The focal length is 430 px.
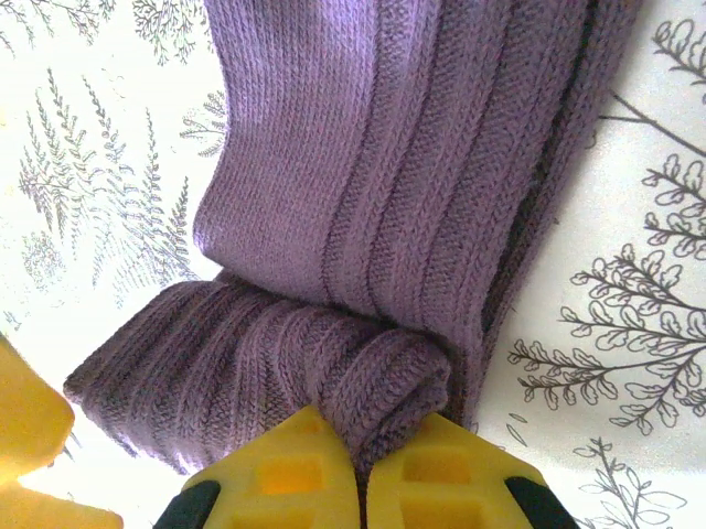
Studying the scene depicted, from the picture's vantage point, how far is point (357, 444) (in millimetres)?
71

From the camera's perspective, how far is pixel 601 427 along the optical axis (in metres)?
0.083

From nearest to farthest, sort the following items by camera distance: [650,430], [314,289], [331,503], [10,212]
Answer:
[331,503] < [650,430] < [314,289] < [10,212]

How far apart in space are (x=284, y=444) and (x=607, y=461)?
63 millimetres

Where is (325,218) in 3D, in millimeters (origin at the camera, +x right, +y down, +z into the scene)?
(-7, -10, 93)

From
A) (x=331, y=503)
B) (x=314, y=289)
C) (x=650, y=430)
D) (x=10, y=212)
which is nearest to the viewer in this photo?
(x=331, y=503)

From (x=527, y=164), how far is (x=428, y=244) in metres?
0.022

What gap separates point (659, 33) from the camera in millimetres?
63

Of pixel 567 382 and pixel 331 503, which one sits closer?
pixel 331 503

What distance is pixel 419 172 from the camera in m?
0.079

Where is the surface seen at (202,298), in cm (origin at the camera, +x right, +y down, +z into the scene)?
(-4.3, 0.9, 11.9)

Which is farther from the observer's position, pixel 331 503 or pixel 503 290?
pixel 503 290

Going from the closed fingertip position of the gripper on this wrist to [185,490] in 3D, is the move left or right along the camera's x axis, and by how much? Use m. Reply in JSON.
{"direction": "left", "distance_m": 0.025}

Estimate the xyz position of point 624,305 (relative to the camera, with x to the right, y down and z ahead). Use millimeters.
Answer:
(47, 7, 75)

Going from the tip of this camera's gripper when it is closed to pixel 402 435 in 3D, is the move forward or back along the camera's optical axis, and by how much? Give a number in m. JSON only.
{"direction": "back", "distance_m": 0.020}

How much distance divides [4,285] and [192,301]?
274 mm

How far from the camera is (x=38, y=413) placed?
0.270 feet

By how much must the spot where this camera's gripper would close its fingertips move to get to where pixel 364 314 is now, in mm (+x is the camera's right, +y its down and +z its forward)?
(1, -25, 1)

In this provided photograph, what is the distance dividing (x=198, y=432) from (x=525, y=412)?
73 mm

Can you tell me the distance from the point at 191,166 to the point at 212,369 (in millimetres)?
70

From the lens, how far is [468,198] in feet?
0.251

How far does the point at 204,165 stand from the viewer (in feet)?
0.438

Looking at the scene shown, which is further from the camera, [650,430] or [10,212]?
[10,212]

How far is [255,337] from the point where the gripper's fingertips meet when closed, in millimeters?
31

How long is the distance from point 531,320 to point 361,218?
4.0 centimetres

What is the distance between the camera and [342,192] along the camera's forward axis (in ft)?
0.295

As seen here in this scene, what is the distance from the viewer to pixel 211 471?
0.066 metres
